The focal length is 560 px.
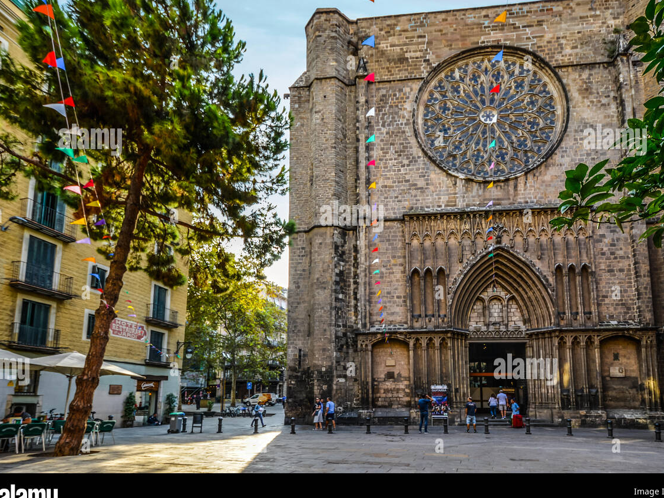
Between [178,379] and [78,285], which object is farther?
[178,379]

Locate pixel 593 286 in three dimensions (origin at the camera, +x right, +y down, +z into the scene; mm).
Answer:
(10331, 1490, 21660)

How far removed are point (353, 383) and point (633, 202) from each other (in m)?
18.9

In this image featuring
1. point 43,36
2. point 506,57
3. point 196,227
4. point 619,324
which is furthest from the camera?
point 506,57

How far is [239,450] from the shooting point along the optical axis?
1293 centimetres

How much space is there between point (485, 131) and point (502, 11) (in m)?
5.65

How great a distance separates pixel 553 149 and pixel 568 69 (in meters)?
3.86

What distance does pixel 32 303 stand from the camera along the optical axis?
19.4 m

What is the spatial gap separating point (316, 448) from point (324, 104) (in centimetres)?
1598

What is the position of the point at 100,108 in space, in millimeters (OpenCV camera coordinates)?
(-4984, -3036, 12165)

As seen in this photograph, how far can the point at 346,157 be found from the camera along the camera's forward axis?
24.8m

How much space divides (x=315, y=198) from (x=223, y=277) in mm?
9717

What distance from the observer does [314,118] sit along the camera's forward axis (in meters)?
24.8

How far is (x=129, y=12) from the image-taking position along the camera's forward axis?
11.9 metres

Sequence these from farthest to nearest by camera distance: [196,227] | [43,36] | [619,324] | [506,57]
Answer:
1. [506,57]
2. [619,324]
3. [196,227]
4. [43,36]

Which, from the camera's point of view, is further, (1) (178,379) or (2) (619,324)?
(1) (178,379)

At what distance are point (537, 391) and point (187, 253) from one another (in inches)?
587

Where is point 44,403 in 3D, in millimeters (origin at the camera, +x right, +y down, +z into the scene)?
(-9824, 5279, 19477)

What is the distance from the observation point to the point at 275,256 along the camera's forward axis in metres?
14.2

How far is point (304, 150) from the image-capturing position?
25504 mm

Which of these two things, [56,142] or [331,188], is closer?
[56,142]

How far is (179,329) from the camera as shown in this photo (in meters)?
29.5

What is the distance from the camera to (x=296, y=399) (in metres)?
22.8
